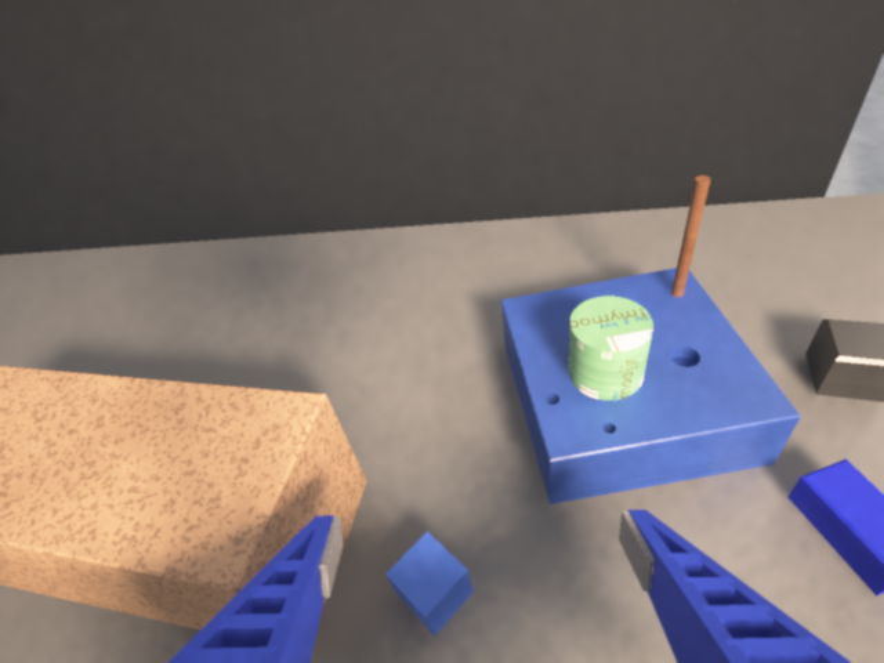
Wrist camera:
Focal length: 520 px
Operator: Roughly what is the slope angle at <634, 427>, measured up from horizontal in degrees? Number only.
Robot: 0
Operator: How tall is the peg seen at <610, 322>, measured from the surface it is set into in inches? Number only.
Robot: 1.1
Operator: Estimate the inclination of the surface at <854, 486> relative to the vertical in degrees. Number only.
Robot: 90
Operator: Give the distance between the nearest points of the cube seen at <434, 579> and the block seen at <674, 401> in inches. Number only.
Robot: 1.8
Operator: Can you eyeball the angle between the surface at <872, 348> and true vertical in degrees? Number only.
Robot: 90
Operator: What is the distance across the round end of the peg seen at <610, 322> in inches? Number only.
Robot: 1.1
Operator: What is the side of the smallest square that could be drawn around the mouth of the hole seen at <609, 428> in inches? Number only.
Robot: 0.2
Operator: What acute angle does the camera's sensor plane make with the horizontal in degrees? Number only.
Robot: 46
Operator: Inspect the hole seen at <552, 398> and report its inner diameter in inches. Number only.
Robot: 0.2
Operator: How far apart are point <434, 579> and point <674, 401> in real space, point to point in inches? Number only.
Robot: 4.3
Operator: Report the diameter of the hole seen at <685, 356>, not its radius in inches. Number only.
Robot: 0.5
